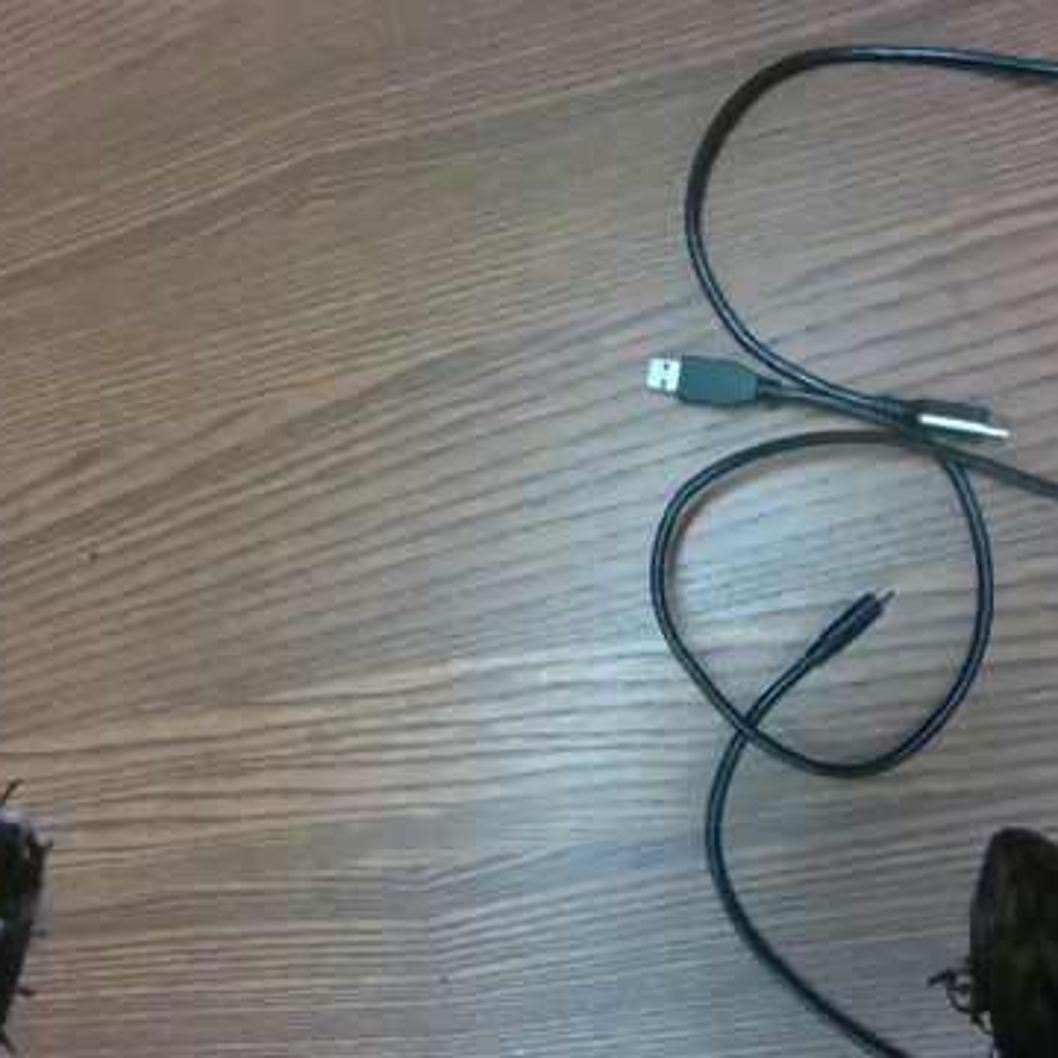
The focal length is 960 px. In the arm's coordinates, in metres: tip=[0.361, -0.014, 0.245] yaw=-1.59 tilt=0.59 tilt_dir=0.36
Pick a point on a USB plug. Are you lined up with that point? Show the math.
USB plug: at (686, 374)
Spot straight below the gripper: (687, 703)
Error right in the picture ≈ 0.001 m
Error up in the picture ≈ 0.117 m
Picture right, in the arm's axes = (cos(yaw), sin(yaw)) = (cos(-1.59), sin(-1.59)) = (-0.019, -1.000)
Picture up, in the arm's axes = (-sin(yaw), cos(yaw)) = (1.000, -0.019)
Move = error right × picture right + error up × picture up = 0.001 × (-0.019, -1.000) + 0.117 × (1.000, -0.019) = (0.117, -0.003) m
Goal = tip + move = (0.361, -0.014) + (0.117, -0.003) = (0.478, -0.017) m
Length of the move = √(0.117² + (-0.003)²) = 0.117 m
Lined up (within 0.02 m)? 0.117 ≥ 0.02, so no
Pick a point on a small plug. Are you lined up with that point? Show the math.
Small plug: at (871, 612)
Spot straight below the gripper: (687, 703)
Error right in the picture ≈ 0.062 m
Error up in the picture ≈ 0.032 m
Picture right, in the arm's axes = (cos(yaw), sin(yaw)) = (cos(-1.59), sin(-1.59)) = (-0.019, -1.000)
Picture up, in the arm's axes = (-sin(yaw), cos(yaw)) = (1.000, -0.019)
Move = error right × picture right + error up × picture up = 0.062 × (-0.019, -1.000) + 0.032 × (1.000, -0.019) = (0.031, -0.063) m
Goal = tip + move = (0.361, -0.014) + (0.031, -0.063) = (0.392, -0.077) m
Length of the move = √(0.031² + (-0.063)²) = 0.070 m
Lined up (within 0.02 m)? 0.070 ≥ 0.02, so no
